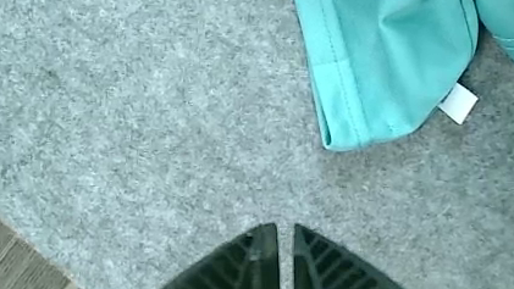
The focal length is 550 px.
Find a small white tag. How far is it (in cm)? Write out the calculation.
Pixel: (460, 101)
Edges: (449, 116), (468, 90)
Apparent size = √((468 − 449)² + (116 − 90)²) = 32 px
Real size ≈ 1.3 cm
Distance from the camera = focal length × real size / apparent size = 550 × 1.3 / 32 = 22.3 cm
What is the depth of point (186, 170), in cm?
26.9
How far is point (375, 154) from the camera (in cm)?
25.6
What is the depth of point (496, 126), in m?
0.247
